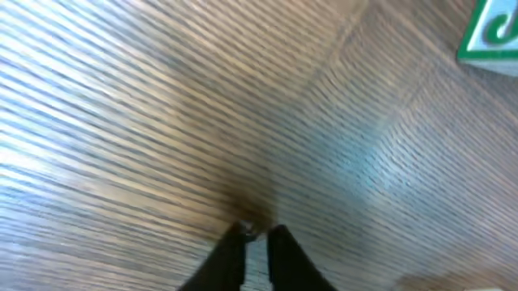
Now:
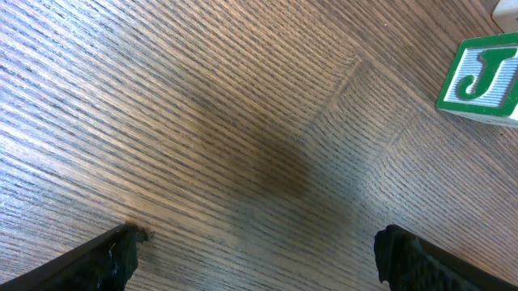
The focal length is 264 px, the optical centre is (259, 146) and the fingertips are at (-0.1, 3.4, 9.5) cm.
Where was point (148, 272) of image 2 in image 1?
[127, 268]
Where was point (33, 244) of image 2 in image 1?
out of view
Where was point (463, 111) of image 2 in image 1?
[493, 59]
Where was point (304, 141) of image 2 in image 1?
[302, 107]
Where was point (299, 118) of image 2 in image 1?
[295, 78]
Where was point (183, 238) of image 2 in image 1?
[167, 229]
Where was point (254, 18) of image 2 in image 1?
out of view
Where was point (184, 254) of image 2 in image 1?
[168, 246]
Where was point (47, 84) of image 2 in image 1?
out of view
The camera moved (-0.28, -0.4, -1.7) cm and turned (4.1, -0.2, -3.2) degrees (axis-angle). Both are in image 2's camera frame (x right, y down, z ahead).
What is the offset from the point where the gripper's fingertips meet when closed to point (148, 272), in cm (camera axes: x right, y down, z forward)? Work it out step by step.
Match in image 1: (127, 268)
Lens distortion: small
Corrected for the turn = (127, 268) rotated by (-4.1, 0.2, 3.2) degrees = (116, 284)
Parallax in x = 116 - 148 = -32 px
Pixels from centre = 116 - 259 = -143 px
Depth = (focal length * move right - pixels from centre * move ahead) / parallax = (264 * (-0.28) - (-143) * (-1.7)) / (-32) = (-73.92 - 243.1) / (-32) = -317.02 / (-32) = 9.9 cm
Right of the camera = (x - centre x) * depth / focal length = (148 - 259) * 9.9 / 264 = -4.2 cm
Down from the camera = (y - centre y) * depth / focal length = (272 - 146) * 9.9 / 264 = 4.7 cm
From the fingertips = (right, down, depth) - fingertips = (-4.2, 4.7, 9.9) - (-0.1, 3.4, 9.5) = (-4.1, 1.3, 0.4) cm
Would the fingertips close on that exact spot? maybe
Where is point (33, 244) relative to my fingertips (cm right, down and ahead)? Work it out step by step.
Match in image 1: out of view, so can't triangulate
Depth by eye: about 9.1 cm
Right of the camera = (x - centre x) * depth / focal length = (33 - 259) * 9.1 / 264 = -7.8 cm
Down from the camera = (y - centre y) * depth / focal length = (244 - 146) * 9.1 / 264 = 3.4 cm
From the fingertips = (right, down, depth) - fingertips = (-7.8, 3.4, 9.1) - (-0.1, 3.4, 9.5) = (-7.7, 0.0, -0.4) cm
Would the fingertips close on that exact spot? no
